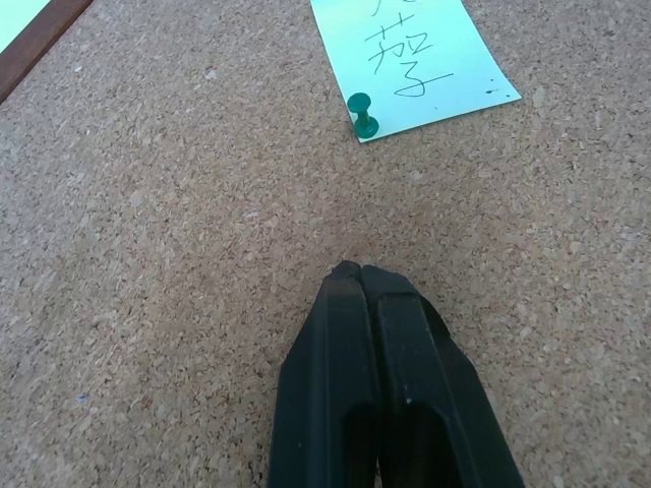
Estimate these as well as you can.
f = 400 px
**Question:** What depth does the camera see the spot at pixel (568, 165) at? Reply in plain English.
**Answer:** Along the camera's viewing axis, the spot at pixel (568, 165) is 11.1 cm out.

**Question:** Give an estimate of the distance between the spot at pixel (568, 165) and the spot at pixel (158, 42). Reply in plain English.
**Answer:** The actual distance between the spot at pixel (568, 165) and the spot at pixel (158, 42) is close to 15.4 cm.

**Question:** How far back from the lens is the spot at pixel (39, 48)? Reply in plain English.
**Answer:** The spot at pixel (39, 48) is at a depth of 16.5 cm.

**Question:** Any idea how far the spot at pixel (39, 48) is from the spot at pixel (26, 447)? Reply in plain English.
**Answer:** The actual distance between the spot at pixel (39, 48) and the spot at pixel (26, 447) is close to 15.6 cm.

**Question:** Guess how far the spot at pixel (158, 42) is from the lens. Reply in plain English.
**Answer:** The distance between the lens and the spot at pixel (158, 42) is 15.8 cm.

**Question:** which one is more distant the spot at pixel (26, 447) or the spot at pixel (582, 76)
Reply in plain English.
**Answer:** When the spot at pixel (26, 447) and the spot at pixel (582, 76) are compared by camera distance, the farther is the spot at pixel (582, 76).

